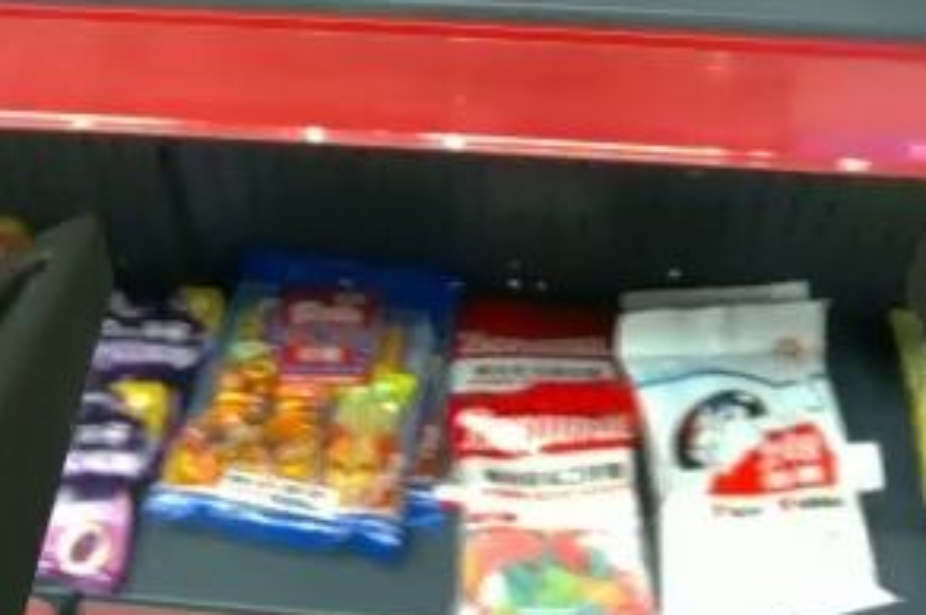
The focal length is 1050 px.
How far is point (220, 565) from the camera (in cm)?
64.7
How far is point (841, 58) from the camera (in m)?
0.318
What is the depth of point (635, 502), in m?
0.646
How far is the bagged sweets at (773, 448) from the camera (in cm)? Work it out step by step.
Real size ≈ 12.8 cm
Opposite edges: (648, 469), (845, 437)
Size in pixels = √((845 − 648)² + (469 − 437)²) = 200 px
Depth = focal length × real size / size in pixels = 1050 × 12.8 / 200 = 67.2 cm
